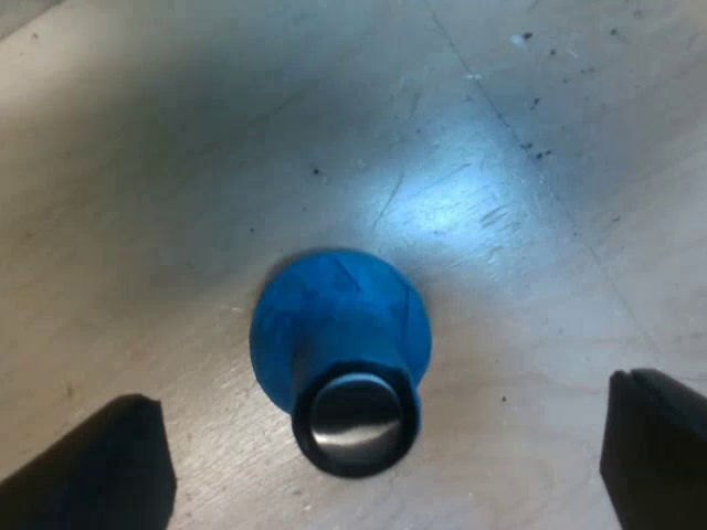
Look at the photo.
Operator: Please give distance of the tamper near (337, 320) from the spot at pixel (614, 310). Report lengths in centimetres. Digits only.
Robot: 9.2
Operator: What is the distance between the camera and the tamper near (337, 320)? Report lengths in centimetres. Digits only.
Robot: 15.3
Operator: How far back from the lens is the spot at pixel (446, 123)? Report lengths in centimetres. Digits only.
Robot: 18.6
Operator: how far away is the spot at pixel (164, 133) from the camera in this shot
Report lengths in centimetres. Digits only.
Robot: 17.9
Operator: distance from camera to the spot at pixel (254, 216)? Report lengths in centimetres. Digits only.
Robot: 18.4
Operator: Which is more close to camera, the spot at pixel (583, 175) or the spot at pixel (621, 509)?
Robot: spot at pixel (621, 509)
Operator: Looking at this photo, what's the depth of the spot at pixel (235, 165)? Report lengths in centimetres. Digits only.
Robot: 18.2
Operator: Has the spot at pixel (614, 310) got more than 30 centimeters of space between it and the camera? True or false?
Robot: false
